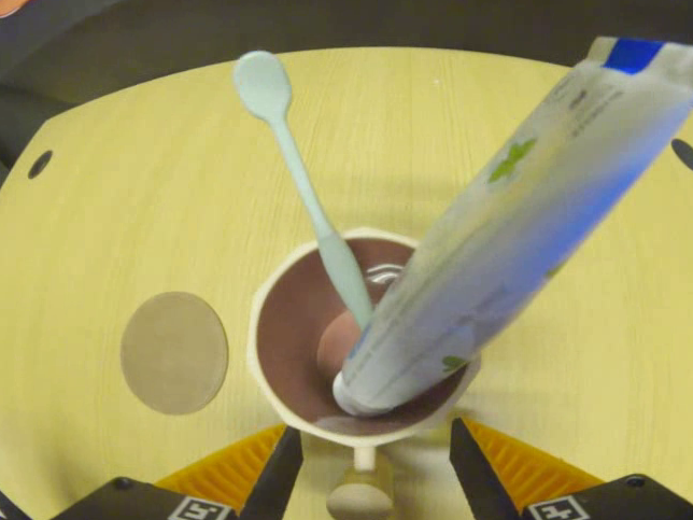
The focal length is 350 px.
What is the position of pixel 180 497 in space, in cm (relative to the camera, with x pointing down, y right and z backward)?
(7.2, -4.8, -6.3)

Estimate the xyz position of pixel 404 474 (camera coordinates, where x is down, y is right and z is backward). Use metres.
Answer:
(0.130, 0.028, -0.148)

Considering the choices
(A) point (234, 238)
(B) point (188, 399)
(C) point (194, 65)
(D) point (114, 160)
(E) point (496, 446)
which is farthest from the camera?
(C) point (194, 65)

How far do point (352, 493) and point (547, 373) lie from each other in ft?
0.429

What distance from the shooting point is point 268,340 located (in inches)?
4.88

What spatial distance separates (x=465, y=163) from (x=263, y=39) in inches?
11.60

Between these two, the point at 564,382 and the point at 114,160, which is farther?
the point at 114,160

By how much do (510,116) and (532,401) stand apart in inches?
9.83

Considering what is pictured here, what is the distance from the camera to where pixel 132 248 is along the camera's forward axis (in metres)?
0.231

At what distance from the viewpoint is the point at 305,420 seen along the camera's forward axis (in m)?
0.102

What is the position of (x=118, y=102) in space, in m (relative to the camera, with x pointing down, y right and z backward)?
(-0.241, -0.312, -0.339)

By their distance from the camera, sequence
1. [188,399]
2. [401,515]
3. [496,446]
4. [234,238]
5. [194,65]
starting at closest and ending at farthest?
[496,446]
[401,515]
[188,399]
[234,238]
[194,65]

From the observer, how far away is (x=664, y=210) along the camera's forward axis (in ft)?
0.607

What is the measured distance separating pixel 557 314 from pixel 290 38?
1.323ft

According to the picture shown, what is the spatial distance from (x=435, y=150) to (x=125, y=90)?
0.440 m

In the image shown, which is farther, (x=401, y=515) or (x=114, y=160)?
(x=114, y=160)

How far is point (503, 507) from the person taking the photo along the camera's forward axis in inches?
2.46

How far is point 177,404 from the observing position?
0.178 m

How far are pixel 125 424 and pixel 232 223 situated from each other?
180 mm

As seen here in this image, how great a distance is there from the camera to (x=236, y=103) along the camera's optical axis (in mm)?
291

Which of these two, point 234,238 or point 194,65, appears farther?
point 194,65

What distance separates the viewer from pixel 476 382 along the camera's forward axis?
0.160 metres

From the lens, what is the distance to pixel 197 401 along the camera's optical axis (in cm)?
17.8
